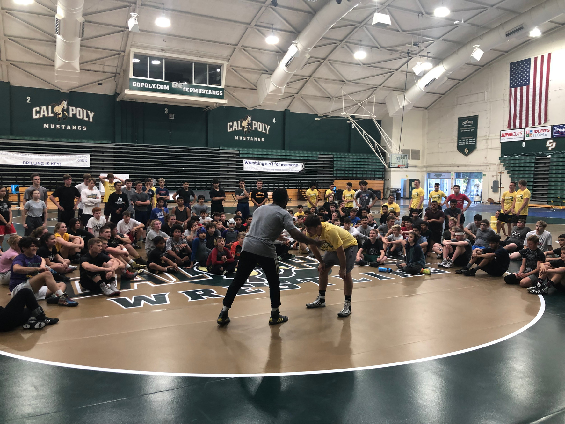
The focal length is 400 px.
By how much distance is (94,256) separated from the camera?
19.9 ft

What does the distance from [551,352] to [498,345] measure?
19.4 inches

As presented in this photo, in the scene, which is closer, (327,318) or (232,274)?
(327,318)

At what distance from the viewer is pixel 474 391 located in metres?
3.38

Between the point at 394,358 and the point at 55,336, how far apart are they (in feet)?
11.9

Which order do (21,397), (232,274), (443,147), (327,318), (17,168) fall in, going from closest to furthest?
1. (21,397)
2. (327,318)
3. (232,274)
4. (17,168)
5. (443,147)

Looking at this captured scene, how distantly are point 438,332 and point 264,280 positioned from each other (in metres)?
3.29

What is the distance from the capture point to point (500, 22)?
20.7 m

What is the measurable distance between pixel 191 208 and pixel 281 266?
4.02 m

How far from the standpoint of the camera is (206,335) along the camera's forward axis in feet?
14.8

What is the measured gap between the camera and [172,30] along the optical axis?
18.3m

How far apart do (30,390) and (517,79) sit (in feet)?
90.5

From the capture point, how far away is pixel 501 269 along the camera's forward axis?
294 inches

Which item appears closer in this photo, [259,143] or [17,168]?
[17,168]

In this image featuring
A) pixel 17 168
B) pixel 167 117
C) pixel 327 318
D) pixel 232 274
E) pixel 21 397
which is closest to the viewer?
pixel 21 397

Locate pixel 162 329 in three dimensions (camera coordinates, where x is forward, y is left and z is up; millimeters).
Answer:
(4660, 1398, -1367)

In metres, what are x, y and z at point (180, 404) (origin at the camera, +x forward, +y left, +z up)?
(3.11, 0.79, -1.50)

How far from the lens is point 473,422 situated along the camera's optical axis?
2.93 meters

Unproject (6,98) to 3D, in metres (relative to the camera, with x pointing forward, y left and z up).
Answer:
(19.09, 13.16, 5.39)

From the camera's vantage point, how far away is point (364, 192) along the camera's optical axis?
11.9 meters

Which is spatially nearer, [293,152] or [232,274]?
[232,274]

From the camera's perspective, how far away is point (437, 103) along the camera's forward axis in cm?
2875

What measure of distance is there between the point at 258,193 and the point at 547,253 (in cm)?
678
